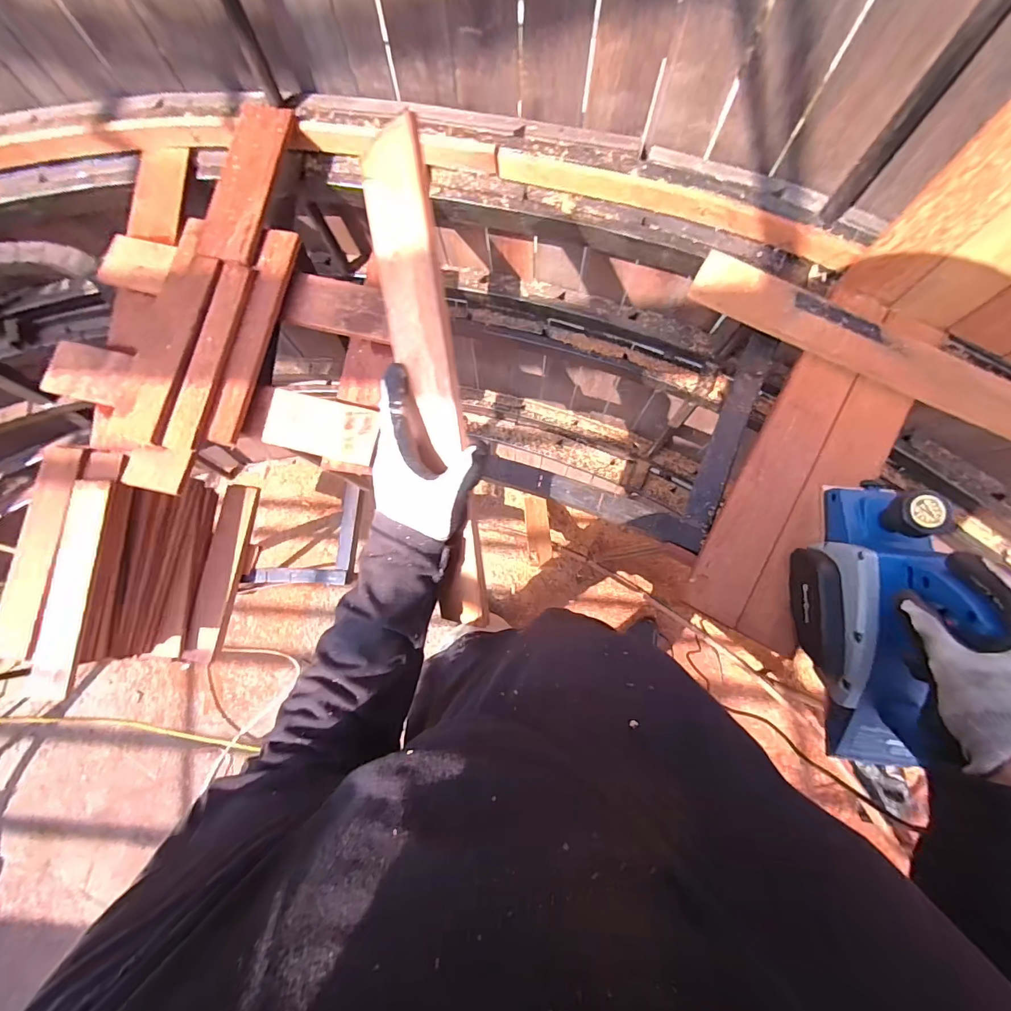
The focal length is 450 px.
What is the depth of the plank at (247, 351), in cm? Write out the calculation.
Endpoints: (286, 231), (219, 445)
Real size ≈ 25.9 cm
Size in the image = √((286 − 219)² + (445 − 231)²) = 224 px
Distance from the camera = focal length × real size ÷ size in the image = 450 × 25.9 ÷ 224 = 52.0 cm
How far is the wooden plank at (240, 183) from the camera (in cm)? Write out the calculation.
Endpoints: (271, 105), (222, 260)
Real size ≈ 19.7 cm
Size in the image = √((271 − 222)² + (260 − 105)²) = 163 px
Distance from the camera = focal length × real size ÷ size in the image = 450 × 19.7 ÷ 163 = 54.4 cm
